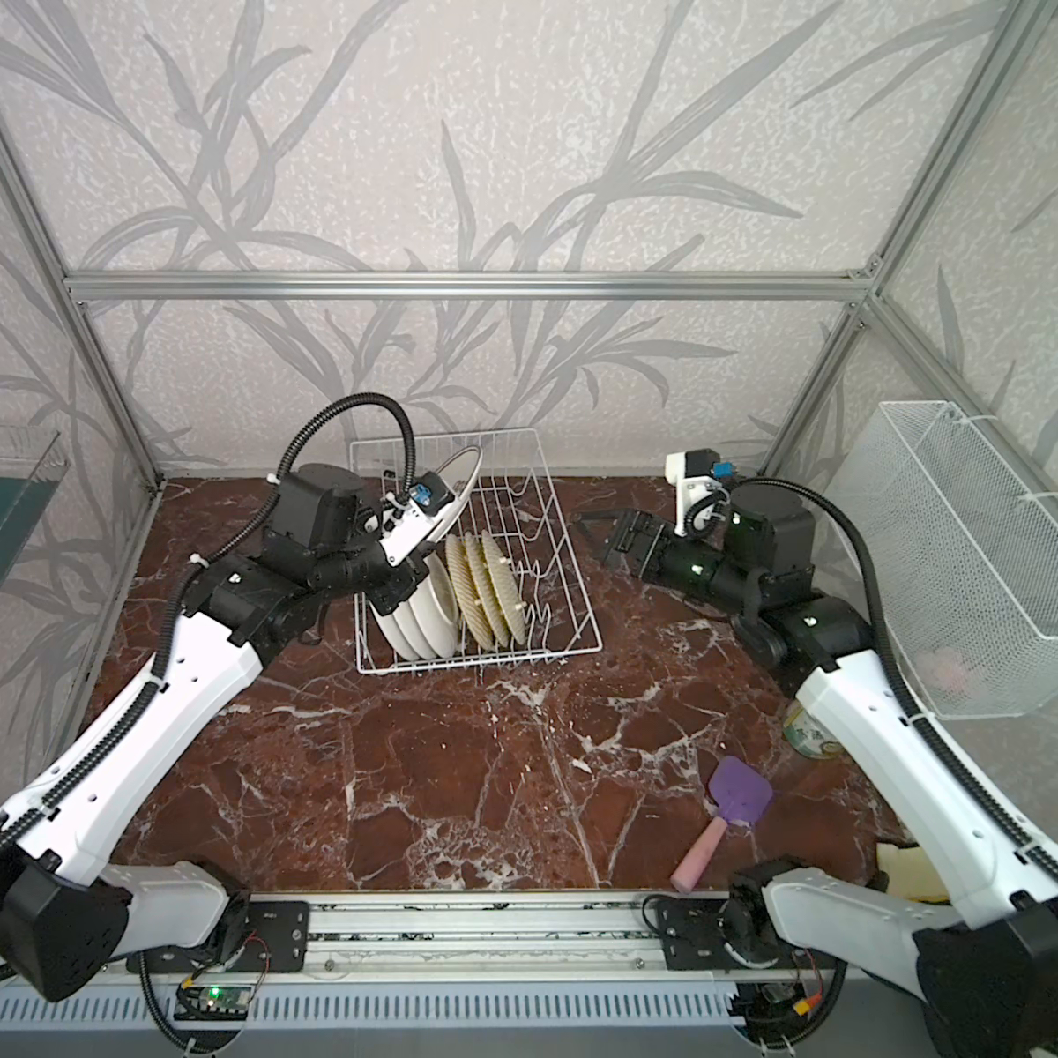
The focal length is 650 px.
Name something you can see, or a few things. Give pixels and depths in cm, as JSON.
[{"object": "purple pink spatula", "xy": [737, 793], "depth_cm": 83.8}]
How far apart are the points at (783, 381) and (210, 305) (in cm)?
96.9
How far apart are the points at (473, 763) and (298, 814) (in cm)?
24.1
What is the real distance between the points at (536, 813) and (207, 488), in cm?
81.1
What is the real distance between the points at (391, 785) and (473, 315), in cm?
71.3
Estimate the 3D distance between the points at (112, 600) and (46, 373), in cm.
38.5
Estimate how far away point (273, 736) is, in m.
0.91
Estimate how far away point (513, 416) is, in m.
1.19
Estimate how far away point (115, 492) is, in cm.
115.7
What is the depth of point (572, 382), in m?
1.13
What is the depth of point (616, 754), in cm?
89.8
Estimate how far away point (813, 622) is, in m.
0.53
